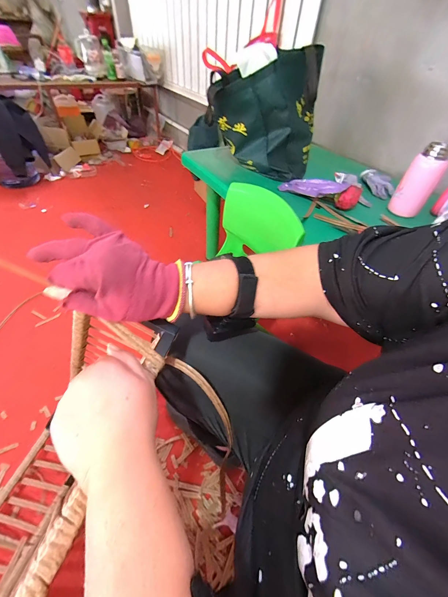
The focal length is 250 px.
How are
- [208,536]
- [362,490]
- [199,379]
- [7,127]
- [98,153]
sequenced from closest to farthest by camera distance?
[362,490] → [199,379] → [208,536] → [7,127] → [98,153]

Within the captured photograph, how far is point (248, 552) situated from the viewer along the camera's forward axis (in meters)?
0.249

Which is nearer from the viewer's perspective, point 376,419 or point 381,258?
point 376,419

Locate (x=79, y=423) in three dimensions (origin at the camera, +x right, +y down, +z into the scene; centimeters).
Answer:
(-11.4, 9.9, 19.9)

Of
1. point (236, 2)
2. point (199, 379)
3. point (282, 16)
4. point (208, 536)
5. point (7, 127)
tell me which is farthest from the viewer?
point (7, 127)

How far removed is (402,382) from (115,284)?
24.5 centimetres

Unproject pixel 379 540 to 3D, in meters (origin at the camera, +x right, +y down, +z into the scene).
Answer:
(0.087, 0.135, 0.141)

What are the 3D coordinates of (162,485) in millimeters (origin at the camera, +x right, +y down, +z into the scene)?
(-44, 136, 182)

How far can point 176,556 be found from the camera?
0.508 feet

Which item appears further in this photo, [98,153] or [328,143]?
[98,153]

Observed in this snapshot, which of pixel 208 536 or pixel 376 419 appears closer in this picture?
pixel 376 419

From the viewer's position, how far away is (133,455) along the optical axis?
18.4 centimetres

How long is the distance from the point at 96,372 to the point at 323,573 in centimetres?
20.9

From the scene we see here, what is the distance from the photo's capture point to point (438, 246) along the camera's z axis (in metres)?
0.198

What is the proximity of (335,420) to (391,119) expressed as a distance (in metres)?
0.942

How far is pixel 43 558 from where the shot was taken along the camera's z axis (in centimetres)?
17.5

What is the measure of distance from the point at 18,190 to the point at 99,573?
2149mm

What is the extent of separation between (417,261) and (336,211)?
0.540 meters

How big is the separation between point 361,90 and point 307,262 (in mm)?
829

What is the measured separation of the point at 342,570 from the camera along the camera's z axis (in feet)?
0.478

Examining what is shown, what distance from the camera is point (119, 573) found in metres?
0.142

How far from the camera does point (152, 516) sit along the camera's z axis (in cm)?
16.3

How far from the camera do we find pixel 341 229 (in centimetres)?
62.4
